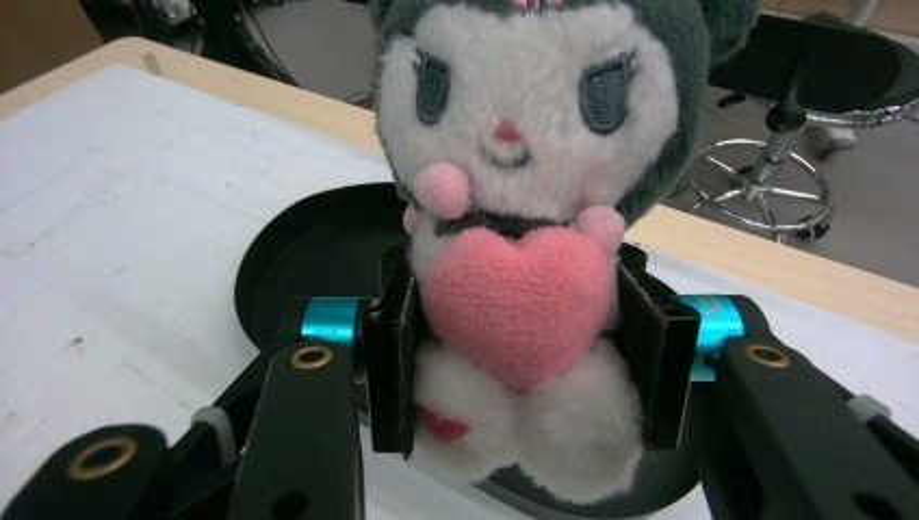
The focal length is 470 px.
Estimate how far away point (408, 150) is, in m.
0.072
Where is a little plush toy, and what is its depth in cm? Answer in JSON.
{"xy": [540, 92], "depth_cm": 6.4}
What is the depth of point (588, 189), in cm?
6.9
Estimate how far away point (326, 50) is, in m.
1.889
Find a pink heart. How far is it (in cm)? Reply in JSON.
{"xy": [514, 297], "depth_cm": 6.5}
